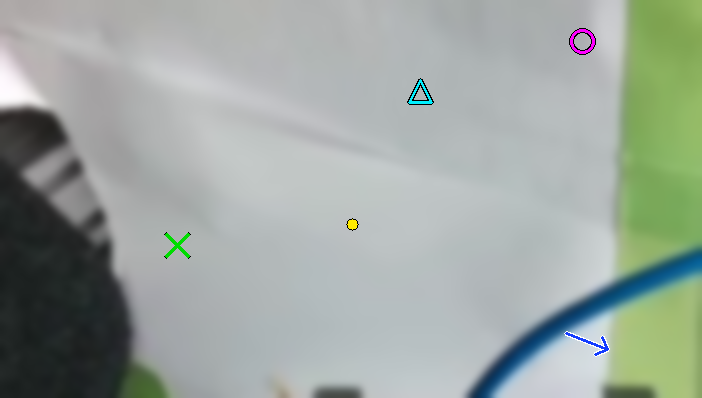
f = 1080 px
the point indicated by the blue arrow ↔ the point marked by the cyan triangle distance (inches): 3.8
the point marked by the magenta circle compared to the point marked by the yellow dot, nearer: point marked by the magenta circle
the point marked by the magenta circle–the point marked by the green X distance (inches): 9.4
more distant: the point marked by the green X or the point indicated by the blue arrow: point marked by the green X
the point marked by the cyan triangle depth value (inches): 12.2
